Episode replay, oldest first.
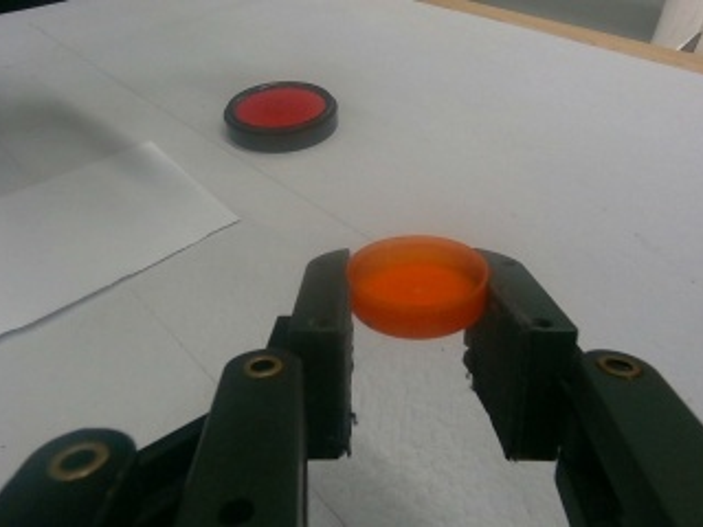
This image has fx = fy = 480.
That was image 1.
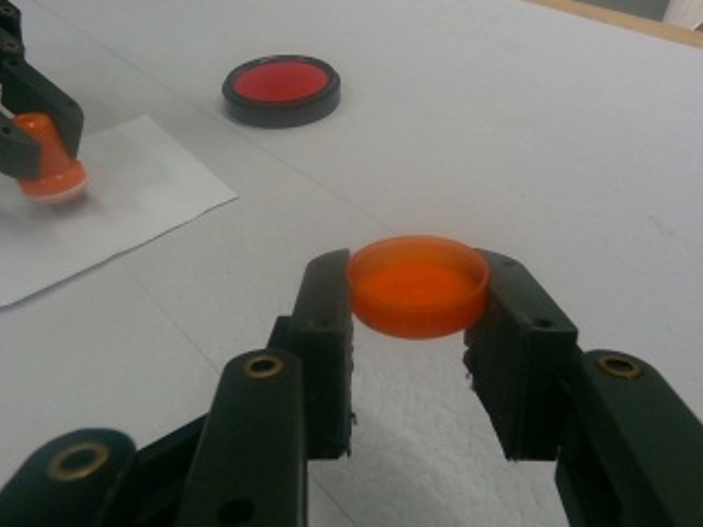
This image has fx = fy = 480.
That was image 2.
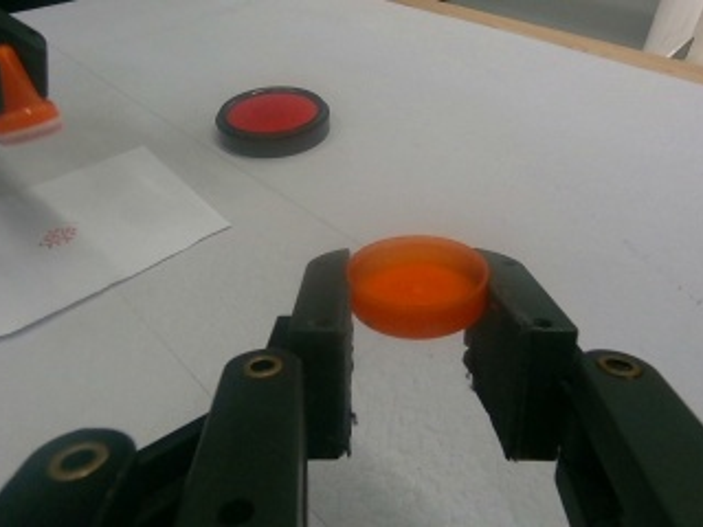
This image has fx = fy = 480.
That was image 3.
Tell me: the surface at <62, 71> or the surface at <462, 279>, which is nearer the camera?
The surface at <462, 279>.
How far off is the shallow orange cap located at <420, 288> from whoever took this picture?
Around 3.7 inches.
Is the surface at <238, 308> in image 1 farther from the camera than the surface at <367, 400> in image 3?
Yes.
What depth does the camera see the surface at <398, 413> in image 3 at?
Around 6.2 inches.
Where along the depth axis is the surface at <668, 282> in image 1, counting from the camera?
Around 7.6 inches.
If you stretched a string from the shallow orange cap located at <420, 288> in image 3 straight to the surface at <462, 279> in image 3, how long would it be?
Around 0.3 inches.
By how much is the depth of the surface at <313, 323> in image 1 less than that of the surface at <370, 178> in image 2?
6.2 inches.
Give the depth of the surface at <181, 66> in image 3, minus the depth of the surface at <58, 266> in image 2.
7.2 inches.
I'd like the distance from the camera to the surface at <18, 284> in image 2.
Around 7.5 inches.
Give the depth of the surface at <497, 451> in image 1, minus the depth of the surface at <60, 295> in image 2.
-1.6 inches.
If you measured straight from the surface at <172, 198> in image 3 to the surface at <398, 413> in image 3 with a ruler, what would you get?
Around 6.6 inches.
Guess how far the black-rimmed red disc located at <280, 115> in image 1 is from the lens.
Around 11.2 inches.
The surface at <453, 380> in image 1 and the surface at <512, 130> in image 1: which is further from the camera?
The surface at <512, 130> in image 1.
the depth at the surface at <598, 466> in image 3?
Around 2.5 inches.
